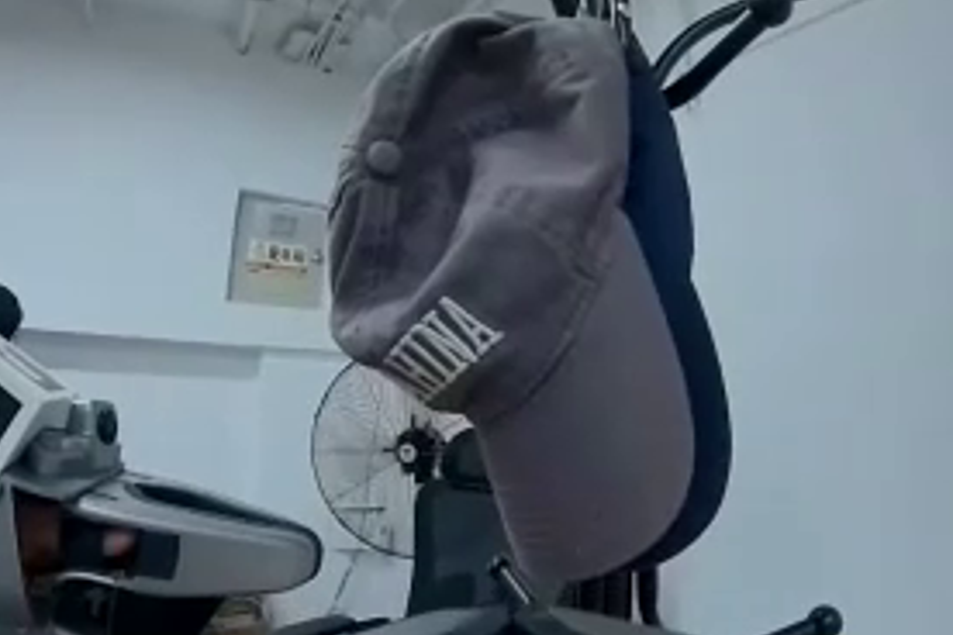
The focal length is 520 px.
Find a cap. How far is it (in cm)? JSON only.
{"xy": [495, 288], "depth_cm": 19.0}
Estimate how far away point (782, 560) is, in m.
1.091
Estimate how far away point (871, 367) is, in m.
0.988
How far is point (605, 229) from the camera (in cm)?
19.9
